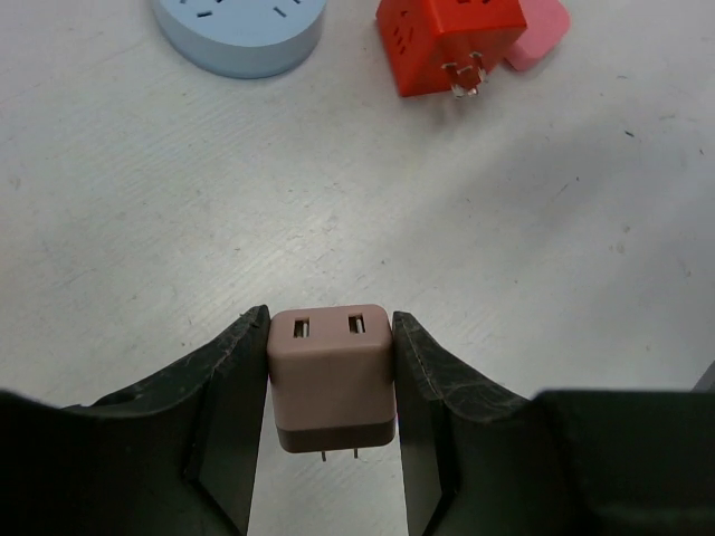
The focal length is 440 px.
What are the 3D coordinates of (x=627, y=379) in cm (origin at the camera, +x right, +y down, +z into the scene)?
(17.8, 6.8, 27.8)

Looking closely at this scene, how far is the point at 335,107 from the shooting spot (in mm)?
268

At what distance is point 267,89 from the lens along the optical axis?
26.0cm

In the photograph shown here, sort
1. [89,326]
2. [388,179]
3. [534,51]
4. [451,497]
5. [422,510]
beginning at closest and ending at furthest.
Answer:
[451,497]
[422,510]
[89,326]
[388,179]
[534,51]

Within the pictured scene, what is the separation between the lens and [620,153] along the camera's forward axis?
0.310 metres

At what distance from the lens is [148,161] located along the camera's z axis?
9.36 inches

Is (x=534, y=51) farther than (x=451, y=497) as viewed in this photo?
Yes

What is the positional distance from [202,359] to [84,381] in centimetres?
15.2

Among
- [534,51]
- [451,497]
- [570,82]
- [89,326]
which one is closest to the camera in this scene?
[451,497]

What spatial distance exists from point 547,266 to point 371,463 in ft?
0.538

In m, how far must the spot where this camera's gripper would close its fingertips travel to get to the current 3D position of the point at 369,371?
0.023

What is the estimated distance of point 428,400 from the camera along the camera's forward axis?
7.8 centimetres

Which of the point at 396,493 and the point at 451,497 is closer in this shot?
the point at 451,497

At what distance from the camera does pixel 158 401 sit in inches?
2.85

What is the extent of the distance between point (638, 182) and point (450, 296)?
0.171 meters

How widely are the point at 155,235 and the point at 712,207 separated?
1.250 feet

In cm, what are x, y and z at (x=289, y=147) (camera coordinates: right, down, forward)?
(-3.5, -7.3, 25.7)

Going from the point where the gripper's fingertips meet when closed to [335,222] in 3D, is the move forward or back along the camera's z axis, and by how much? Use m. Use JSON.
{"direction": "forward", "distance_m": 0.105}

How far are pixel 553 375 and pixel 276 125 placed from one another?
8.87 inches

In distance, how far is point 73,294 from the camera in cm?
21.8

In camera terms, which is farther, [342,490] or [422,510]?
[342,490]

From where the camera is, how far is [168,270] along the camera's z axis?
0.230 meters

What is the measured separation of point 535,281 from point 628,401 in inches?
10.27

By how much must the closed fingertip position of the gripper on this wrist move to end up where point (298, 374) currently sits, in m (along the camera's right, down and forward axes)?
(-0.010, 0.015, -0.015)

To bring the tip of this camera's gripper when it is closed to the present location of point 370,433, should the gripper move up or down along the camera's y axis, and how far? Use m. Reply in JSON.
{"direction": "down", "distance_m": 0.037}

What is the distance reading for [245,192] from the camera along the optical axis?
0.246 m

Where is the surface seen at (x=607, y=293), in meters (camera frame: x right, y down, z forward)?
(0.170, 0.014, 0.286)
